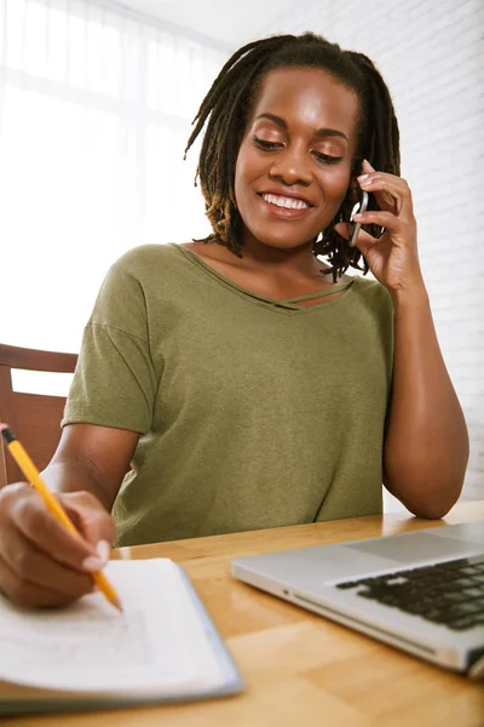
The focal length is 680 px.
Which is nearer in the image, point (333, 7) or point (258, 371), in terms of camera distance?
point (258, 371)

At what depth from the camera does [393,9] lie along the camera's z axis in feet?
11.5

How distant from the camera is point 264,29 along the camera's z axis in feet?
14.1

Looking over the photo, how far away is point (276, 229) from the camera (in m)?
1.04

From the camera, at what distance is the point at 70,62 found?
12.6 ft

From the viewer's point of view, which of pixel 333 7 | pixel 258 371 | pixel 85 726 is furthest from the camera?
pixel 333 7

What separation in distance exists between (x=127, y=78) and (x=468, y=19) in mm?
1951

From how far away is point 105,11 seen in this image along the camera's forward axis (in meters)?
3.94

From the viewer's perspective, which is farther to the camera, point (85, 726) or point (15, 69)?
point (15, 69)

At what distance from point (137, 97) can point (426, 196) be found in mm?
1885

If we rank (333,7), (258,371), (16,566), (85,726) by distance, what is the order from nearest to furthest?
(85,726), (16,566), (258,371), (333,7)

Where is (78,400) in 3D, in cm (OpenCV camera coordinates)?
(-20, 5, 85)

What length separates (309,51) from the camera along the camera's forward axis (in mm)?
1069

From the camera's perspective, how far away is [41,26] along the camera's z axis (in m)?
3.74

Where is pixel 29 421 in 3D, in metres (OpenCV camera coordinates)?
(-0.32, 0.09, 1.04)

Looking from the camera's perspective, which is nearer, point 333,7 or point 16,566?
point 16,566

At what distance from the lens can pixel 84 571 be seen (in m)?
0.41

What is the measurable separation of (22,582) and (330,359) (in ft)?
2.13

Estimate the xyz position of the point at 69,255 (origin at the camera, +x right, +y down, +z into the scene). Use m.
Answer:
(-0.98, -0.61, 3.86)

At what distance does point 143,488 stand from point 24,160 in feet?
10.7

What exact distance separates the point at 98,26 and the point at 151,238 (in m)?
1.23

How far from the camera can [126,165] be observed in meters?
4.08

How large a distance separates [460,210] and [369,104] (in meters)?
2.13
